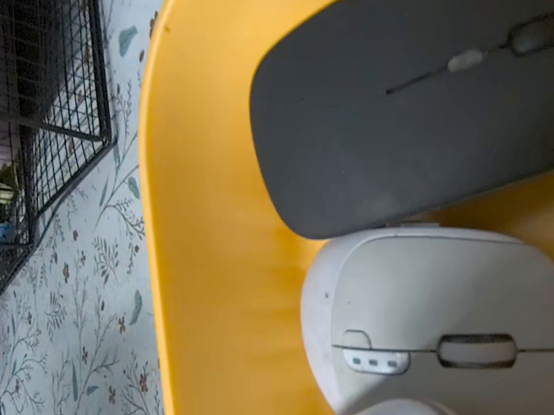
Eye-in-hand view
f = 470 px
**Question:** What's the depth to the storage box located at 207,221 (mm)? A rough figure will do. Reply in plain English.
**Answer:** The camera is 191 millimeters from the storage box located at 207,221.

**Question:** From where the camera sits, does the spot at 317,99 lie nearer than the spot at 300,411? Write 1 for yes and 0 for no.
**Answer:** 1

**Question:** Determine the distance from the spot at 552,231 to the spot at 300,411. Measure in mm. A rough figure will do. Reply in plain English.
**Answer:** Just about 113 millimeters.

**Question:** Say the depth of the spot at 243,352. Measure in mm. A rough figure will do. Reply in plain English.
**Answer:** Approximately 178 millimeters.

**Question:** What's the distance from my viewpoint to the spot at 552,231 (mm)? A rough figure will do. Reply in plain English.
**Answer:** It's roughly 120 millimeters from the lens.

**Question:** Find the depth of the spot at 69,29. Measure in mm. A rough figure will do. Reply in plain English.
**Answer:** The camera is 492 millimeters from the spot at 69,29.

